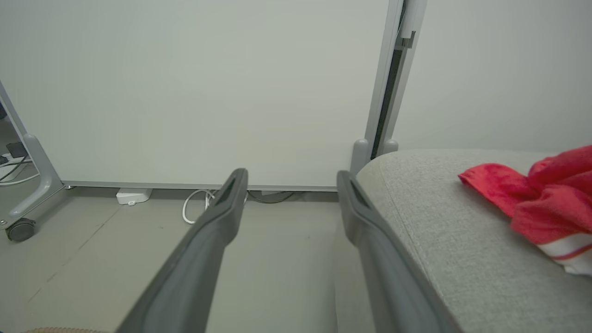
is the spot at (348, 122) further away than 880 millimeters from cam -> no
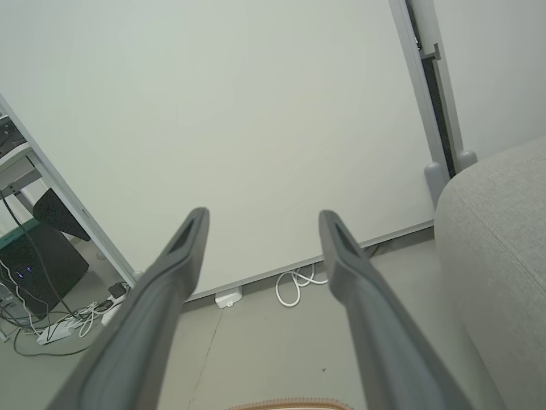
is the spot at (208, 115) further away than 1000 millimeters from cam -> no
